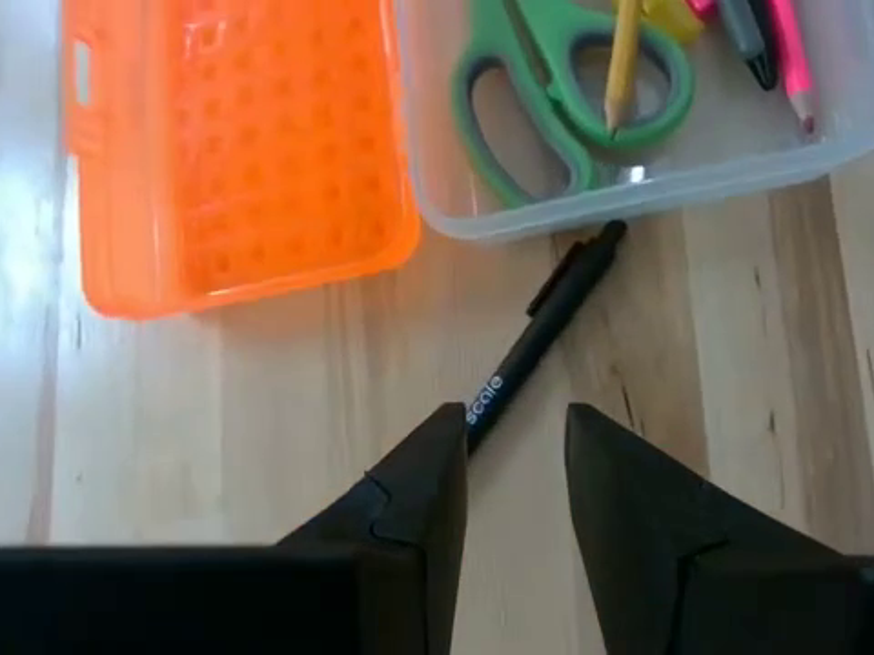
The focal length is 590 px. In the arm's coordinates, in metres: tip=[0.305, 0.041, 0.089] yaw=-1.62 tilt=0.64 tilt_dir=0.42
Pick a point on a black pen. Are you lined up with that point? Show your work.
Black pen: pixel (581, 270)
Spot straight below the gripper: (589, 446)
Offset right in the picture ≈ 0.000 m
Offset up in the picture ≈ 0.057 m
Picture right, in the arm's axes = (cos(yaw), sin(yaw)) = (cos(-1.62), sin(-1.62)) = (-0.049, -0.999)
Picture up, in the arm's axes = (-sin(yaw), cos(yaw)) = (0.999, -0.049)
Move = offset right × picture right + offset up × picture up = 0.000 × (-0.049, -0.999) + 0.057 × (0.999, -0.049) = (0.057, -0.003) m
Target = tip + move = (0.305, 0.041) + (0.057, -0.003) = (0.362, 0.038) m
Length of the move = √(0.057² + (-0.003)²) = 0.057 m
Lined up (within 0.02 m)? 0.057 ≥ 0.02, so no
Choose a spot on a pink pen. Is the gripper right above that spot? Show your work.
Pink pen: pixel (796, 64)
Spot straight below the gripper: (589, 446)
Offset right in the picture ≈ 0.069 m
Offset up in the picture ≈ 0.114 m
Picture right, in the arm's axes = (cos(yaw), sin(yaw)) = (cos(-1.62), sin(-1.62)) = (-0.049, -0.999)
Picture up, in the arm's axes = (-sin(yaw), cos(yaw)) = (0.999, -0.049)
Move = offset right × picture right + offset up × picture up = 0.069 × (-0.049, -0.999) + 0.114 × (0.999, -0.049) = (0.111, -0.075) m
Target = tip + move = (0.305, 0.041) + (0.111, -0.075) = (0.416, -0.034) m
Length of the move = √(0.111² + (-0.075)²) = 0.134 m
Lined up (within 0.02 m)? 0.134 ≥ 0.02, so no
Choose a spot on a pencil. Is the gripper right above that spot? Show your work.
Pencil: pixel (625, 44)
Spot straight below the gripper: (589, 446)
Offset right in the picture ≈ 0.020 m
Offset up in the picture ≈ 0.123 m
Picture right, in the arm's axes = (cos(yaw), sin(yaw)) = (cos(-1.62), sin(-1.62)) = (-0.049, -0.999)
Picture up, in the arm's axes = (-sin(yaw), cos(yaw)) = (0.999, -0.049)
Move = offset right × picture right + offset up × picture up = 0.020 × (-0.049, -0.999) + 0.123 × (0.999, -0.049) = (0.122, -0.026) m
Target = tip + move = (0.305, 0.041) + (0.122, -0.026) = (0.427, 0.015) m
Length of the move = √(0.122² + (-0.026)²) = 0.125 m
Lined up (within 0.02 m)? 0.125 ≥ 0.02, so no
